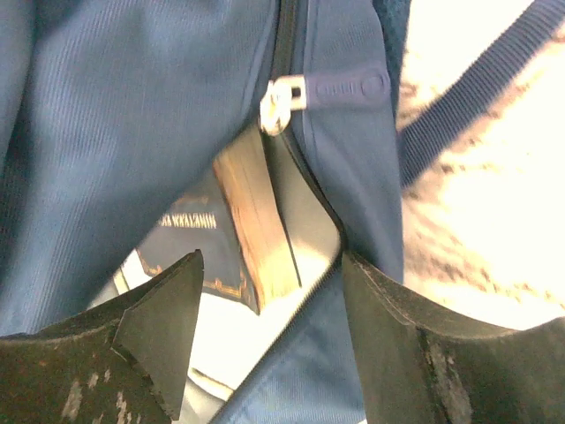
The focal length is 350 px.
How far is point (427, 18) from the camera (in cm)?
13.7
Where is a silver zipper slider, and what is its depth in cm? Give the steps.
Location: (285, 96)
Opposite edges: (283, 77), (283, 130)
Apparent size = 130 - 77 = 53 px
Physical size ≈ 2.0 cm
Distance = focal length × physical size / apparent size = 350 × 2.0 / 53 = 13.2 cm
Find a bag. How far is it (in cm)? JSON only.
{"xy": [124, 77], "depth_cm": 11.6}
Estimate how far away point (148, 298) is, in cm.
9.3
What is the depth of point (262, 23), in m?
0.133
